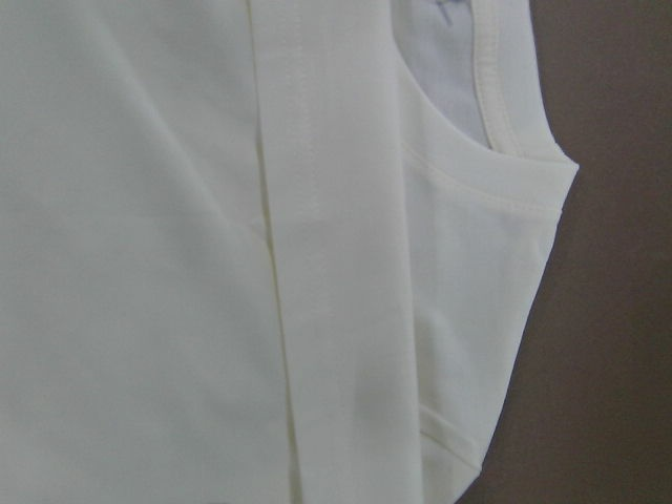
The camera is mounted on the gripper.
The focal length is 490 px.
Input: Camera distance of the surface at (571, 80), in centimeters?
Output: 21.9 cm
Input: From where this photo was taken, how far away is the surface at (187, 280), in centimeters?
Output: 19.0 cm
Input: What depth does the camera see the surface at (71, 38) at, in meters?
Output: 0.191 m
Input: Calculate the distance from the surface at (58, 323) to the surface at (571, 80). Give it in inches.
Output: 9.4 in
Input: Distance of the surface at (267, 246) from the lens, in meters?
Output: 0.194 m
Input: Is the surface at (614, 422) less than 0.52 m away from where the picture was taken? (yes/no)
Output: yes
